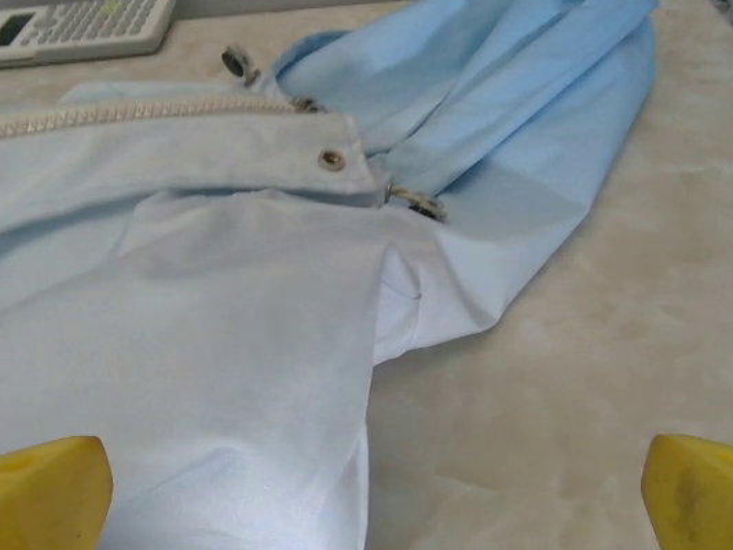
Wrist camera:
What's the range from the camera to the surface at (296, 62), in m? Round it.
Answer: about 0.33 m
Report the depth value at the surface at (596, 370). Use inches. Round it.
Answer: about 9 in
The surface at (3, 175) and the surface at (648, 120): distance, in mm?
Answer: about 322 mm
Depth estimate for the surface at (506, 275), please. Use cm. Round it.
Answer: about 24 cm
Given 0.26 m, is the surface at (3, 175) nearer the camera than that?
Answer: yes
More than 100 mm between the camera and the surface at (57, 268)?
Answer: yes
